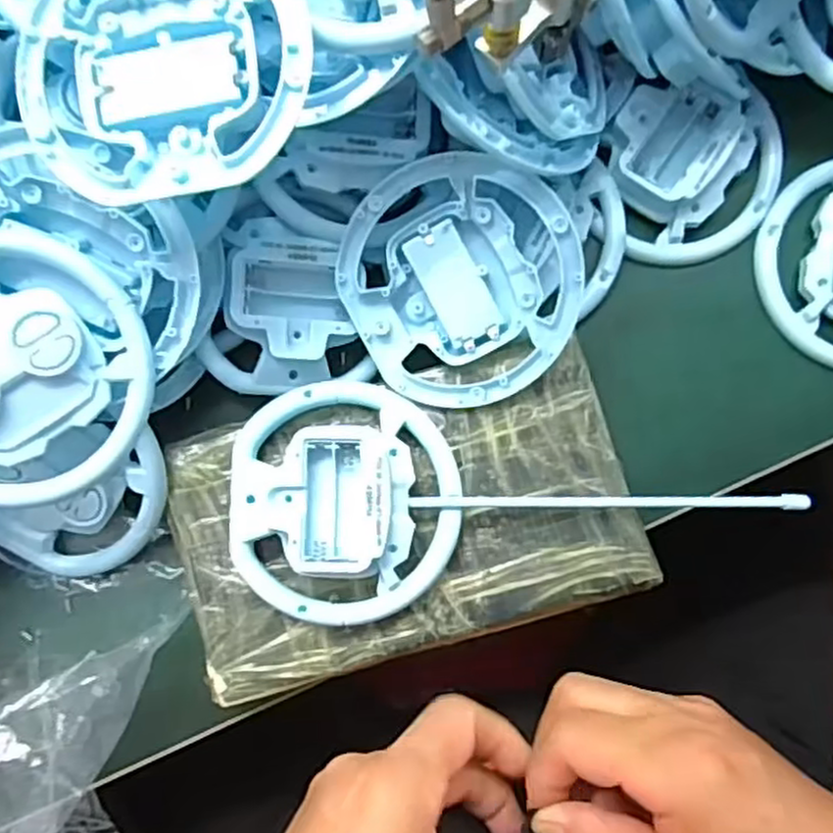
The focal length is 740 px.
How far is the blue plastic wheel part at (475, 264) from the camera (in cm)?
32.4
